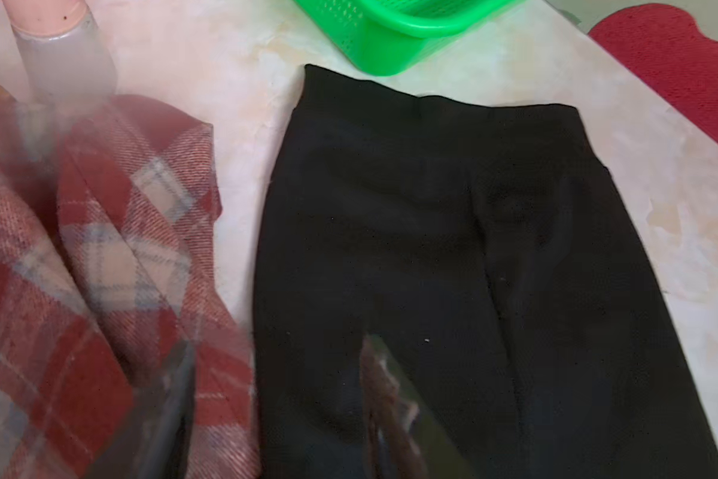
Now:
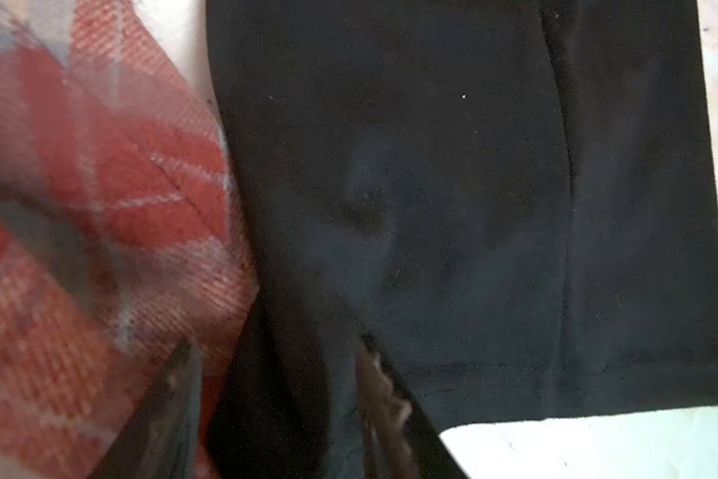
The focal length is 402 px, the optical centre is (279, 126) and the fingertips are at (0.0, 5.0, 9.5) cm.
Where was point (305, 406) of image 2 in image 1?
out of view
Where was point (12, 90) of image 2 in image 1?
[154, 329]
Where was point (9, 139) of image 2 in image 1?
[149, 354]
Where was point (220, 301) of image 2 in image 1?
[240, 471]
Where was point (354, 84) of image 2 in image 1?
[343, 327]
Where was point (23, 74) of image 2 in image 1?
[159, 321]
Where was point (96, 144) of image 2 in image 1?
[185, 359]
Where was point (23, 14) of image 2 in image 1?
[164, 292]
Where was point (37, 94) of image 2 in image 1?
[164, 332]
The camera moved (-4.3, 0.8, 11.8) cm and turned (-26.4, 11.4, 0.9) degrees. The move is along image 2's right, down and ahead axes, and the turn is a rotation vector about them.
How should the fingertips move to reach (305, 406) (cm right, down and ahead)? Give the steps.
Same point in image 1: out of view, so can't triangulate
Depth by eye: about 11.5 cm
Right of the camera: about 0.8 cm
Down from the camera: about 7.5 cm
Offset = (right, down, depth) - fingertips = (0.8, 7.5, 11.5) - (0.0, 5.0, 9.5) = (0.8, 2.5, 2.0) cm
Between the fingers? no
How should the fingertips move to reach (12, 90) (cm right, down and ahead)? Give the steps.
Same point in image 1: (154, 329)
Lens distortion: small
Corrected for the turn = (154, 329) rotated by (26.4, -11.4, -0.9) degrees = (81, 138)
Parallax in x = 81 - 12 = 69 px
Pixels from centre = 81 - 279 = -198 px
Depth = (focal length * move right - pixels from centre * move ahead) / parallax = (402 * (-4.3) - (-198) * 11.8) / 69 = (-1728.6 - (-2336.4)) / 69 = 607.8 / 69 = 8.8 cm
Right of the camera = (x - centre x) * depth / focal length = (12 - 279) * 8.8 / 402 = -5.8 cm
Down from the camera = (y - centre y) * depth / focal length = (90 - 126) * 8.8 / 402 = -0.8 cm
Offset = (right, down, depth) - fingertips = (-5.8, -0.8, 8.8) - (0.0, 5.0, 9.5) = (-5.8, -5.8, -0.7) cm
Between the fingers? no
